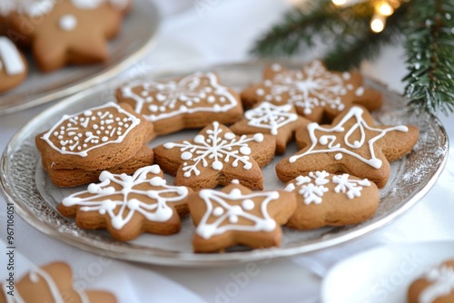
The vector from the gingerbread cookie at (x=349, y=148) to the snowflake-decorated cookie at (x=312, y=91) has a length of 7.4 centimeters.
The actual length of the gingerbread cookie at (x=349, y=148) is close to 8.3 centimeters.
